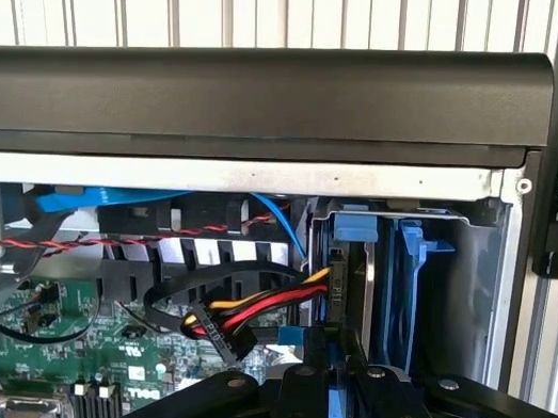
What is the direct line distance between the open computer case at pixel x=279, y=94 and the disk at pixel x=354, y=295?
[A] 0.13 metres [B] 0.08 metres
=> B
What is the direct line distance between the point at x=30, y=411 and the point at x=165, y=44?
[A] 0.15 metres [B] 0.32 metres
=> B
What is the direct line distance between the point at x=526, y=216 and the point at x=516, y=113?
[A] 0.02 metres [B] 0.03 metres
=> B
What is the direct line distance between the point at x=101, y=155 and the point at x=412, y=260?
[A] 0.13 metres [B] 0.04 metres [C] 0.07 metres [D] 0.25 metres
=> A
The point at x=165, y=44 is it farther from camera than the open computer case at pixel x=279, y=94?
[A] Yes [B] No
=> A
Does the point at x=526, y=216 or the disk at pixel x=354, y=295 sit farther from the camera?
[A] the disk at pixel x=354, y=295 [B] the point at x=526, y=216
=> A
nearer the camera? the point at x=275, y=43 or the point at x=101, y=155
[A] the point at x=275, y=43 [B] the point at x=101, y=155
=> B
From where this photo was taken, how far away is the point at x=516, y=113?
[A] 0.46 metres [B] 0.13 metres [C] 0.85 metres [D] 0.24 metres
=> B
